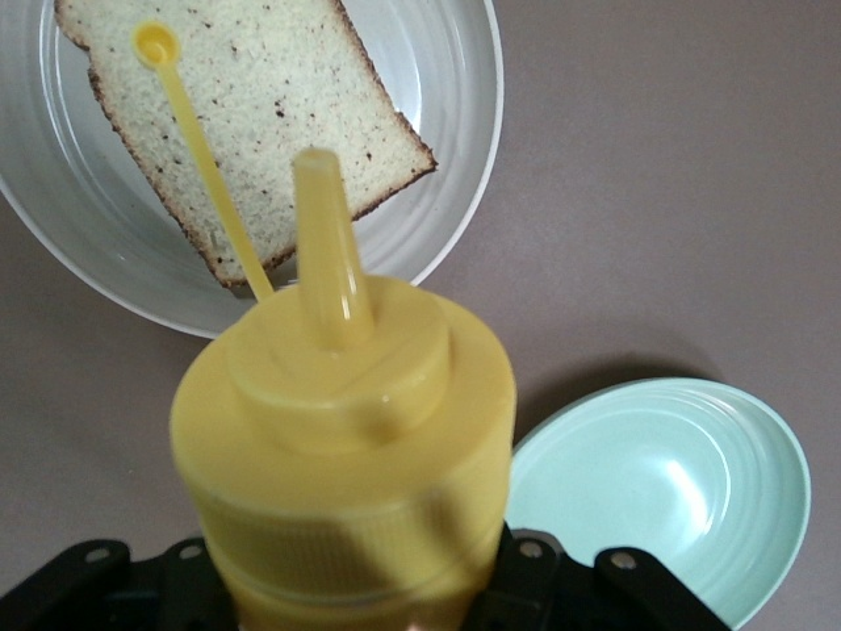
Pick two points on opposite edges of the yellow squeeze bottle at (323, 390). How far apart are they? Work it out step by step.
Real size ≈ 5.6 cm
Opposite edges: (179, 390), (514, 390)
Size in pixels = 514 - 179 = 335 px
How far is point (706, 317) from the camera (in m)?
0.273
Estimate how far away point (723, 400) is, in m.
0.266
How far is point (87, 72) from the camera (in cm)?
19.2
